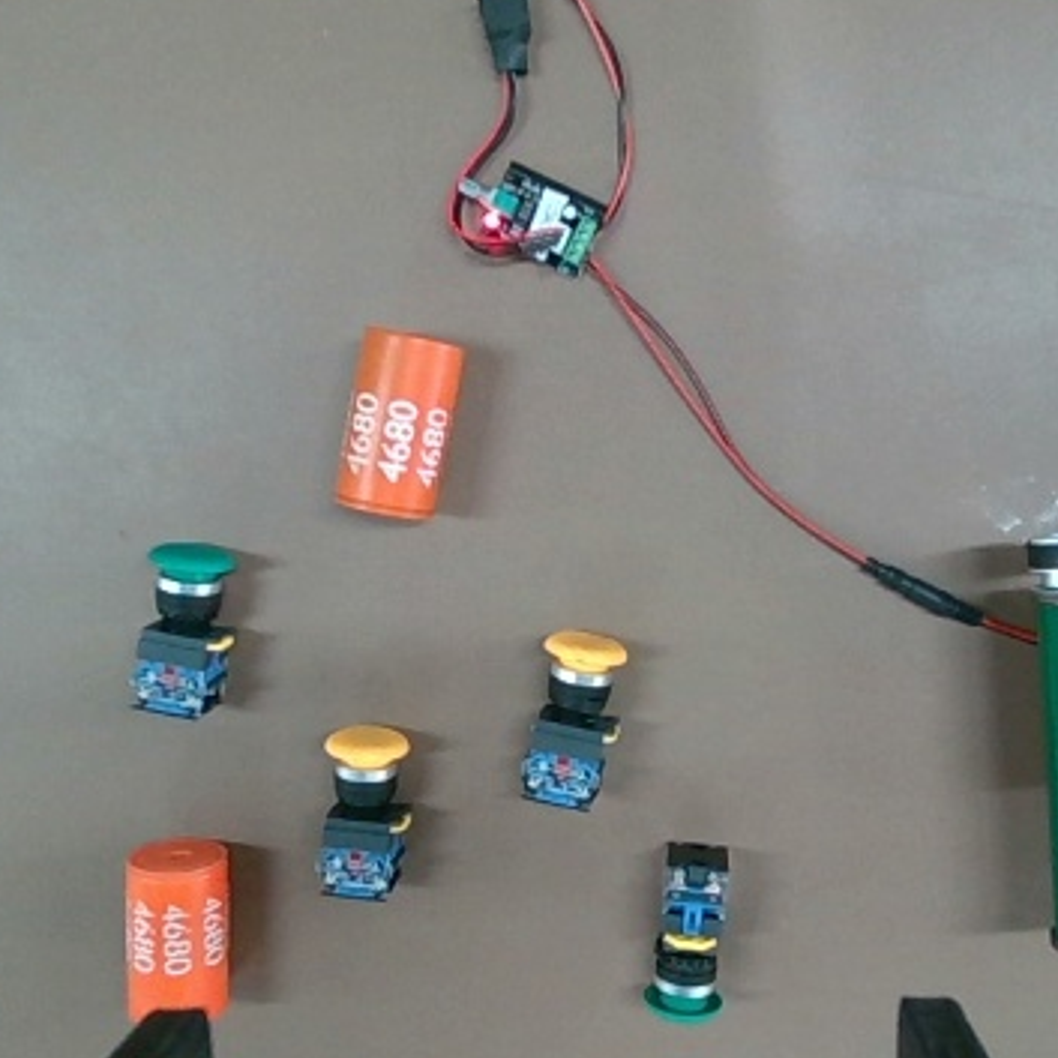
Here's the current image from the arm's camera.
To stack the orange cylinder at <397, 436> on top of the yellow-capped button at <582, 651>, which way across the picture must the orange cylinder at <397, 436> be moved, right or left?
right
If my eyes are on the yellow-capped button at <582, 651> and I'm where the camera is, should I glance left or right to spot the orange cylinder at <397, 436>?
left
